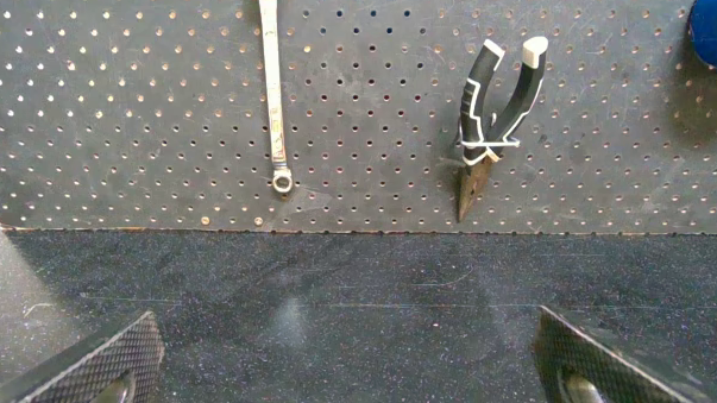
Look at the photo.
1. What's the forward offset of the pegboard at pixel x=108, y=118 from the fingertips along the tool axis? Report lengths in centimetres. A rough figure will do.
25
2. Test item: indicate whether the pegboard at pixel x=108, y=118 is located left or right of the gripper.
left
